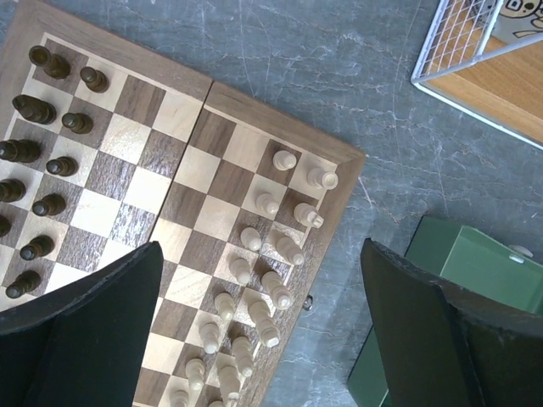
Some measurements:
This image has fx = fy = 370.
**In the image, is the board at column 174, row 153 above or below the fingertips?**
above

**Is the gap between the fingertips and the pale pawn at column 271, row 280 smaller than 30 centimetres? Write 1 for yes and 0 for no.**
1

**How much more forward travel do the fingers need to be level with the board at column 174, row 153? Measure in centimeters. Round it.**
13

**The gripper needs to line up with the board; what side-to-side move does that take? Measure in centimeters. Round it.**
7 to the left

